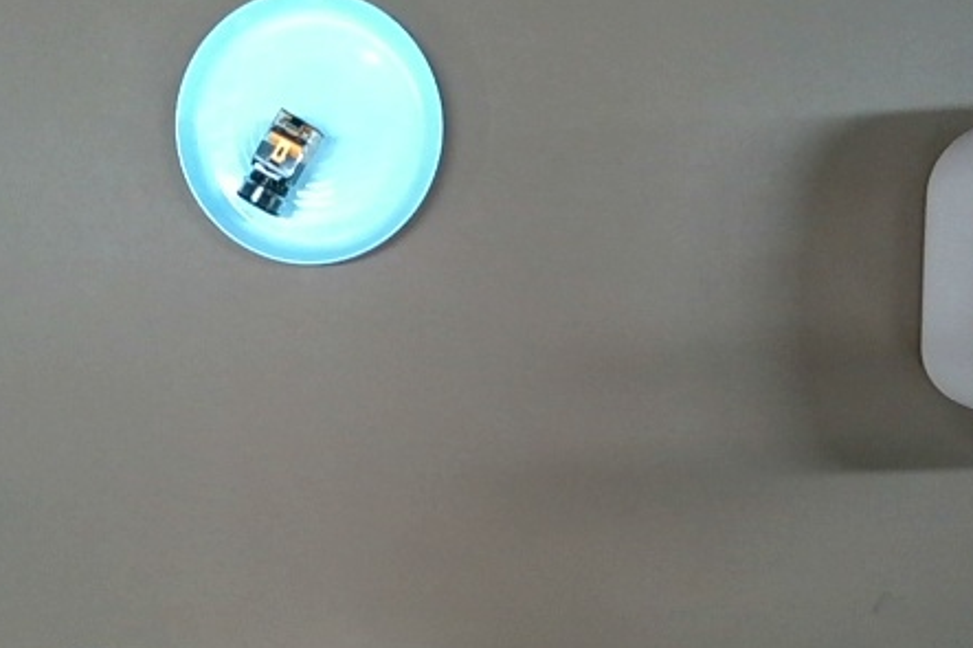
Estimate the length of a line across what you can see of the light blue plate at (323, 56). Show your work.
True span ≈ 18.6 cm
Edge pixels: (176, 127), (442, 127)
Apparent span = 442 - 176 = 266 px
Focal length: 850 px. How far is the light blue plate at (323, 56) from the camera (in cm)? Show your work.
Distance from the camera = focal length · true span / apparent span = 850 · 18.6 / 266 = 59.4 cm
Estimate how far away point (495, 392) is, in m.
0.63
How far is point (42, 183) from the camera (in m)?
0.62
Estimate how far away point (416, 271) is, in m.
0.62
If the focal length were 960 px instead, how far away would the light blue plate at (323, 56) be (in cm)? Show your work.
Distance from the camera = focal length · true span / apparent span = 960 · 18.6 / 266 = 67.1 cm
